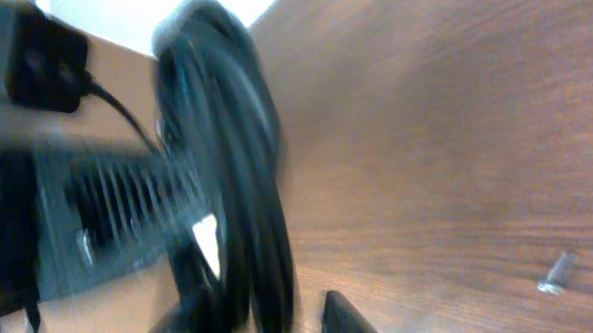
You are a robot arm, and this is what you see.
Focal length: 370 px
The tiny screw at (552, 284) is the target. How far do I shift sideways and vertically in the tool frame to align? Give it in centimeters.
14.7 centimeters to the right; 5.9 centimeters down
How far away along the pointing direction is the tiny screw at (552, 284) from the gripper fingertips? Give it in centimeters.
7.9 centimeters
